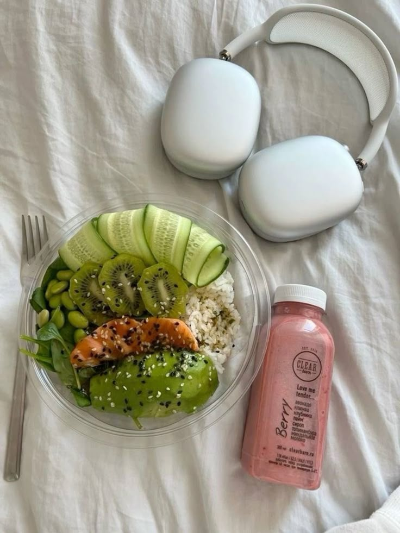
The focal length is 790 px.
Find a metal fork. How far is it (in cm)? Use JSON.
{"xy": [21, 375], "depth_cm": 62.0}
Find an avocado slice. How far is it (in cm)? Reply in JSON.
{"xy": [155, 384], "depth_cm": 56.5}
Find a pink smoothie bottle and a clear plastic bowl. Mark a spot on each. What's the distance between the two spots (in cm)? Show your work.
Pink smoothie bottle: pixel (291, 392), depth ≈ 59.8 cm
Clear plastic bowl: pixel (234, 365), depth ≈ 61.7 cm
Gap across the image ≈ 4.6 cm
Depth gap = 61.7 - 59.8 = 1.9 cm
Distance = sqrt(gap across the image^2 + depth gap^2) = sqrt(4.6^2 + 1.9^2) = 5.0 cm
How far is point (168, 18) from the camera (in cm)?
66.2
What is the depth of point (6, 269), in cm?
63.6
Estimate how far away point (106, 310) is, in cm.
59.8
